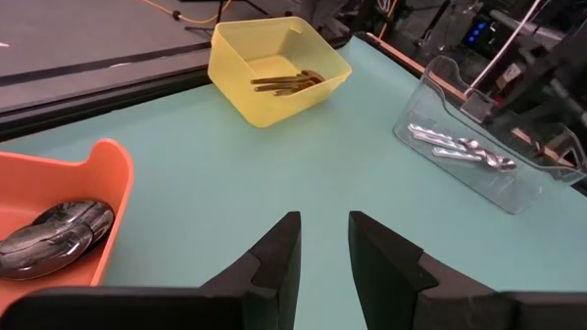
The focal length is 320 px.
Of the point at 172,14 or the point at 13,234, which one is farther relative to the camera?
the point at 172,14

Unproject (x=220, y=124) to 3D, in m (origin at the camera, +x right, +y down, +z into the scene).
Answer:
(-0.088, -0.048, 0.382)

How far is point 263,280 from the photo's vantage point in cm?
6.0

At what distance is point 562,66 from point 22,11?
2430 millimetres

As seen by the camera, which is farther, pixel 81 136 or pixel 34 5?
pixel 34 5

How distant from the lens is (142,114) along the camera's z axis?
349 millimetres

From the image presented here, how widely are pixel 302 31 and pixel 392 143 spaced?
227 millimetres

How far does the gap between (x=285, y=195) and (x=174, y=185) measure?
112 millimetres

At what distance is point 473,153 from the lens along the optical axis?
46.0 cm

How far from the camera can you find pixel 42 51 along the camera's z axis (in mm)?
1606

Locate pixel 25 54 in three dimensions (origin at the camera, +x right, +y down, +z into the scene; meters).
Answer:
(-1.313, -0.543, 1.548)

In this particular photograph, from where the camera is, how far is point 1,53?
1499 mm

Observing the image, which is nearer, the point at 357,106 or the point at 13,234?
the point at 13,234

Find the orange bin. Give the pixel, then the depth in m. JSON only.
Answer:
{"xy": [110, 165], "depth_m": 0.217}

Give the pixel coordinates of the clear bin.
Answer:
[438,82]

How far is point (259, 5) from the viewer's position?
3.13m

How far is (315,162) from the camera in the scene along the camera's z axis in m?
0.40

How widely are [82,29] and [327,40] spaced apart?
1842mm

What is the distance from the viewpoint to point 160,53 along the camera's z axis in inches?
77.30
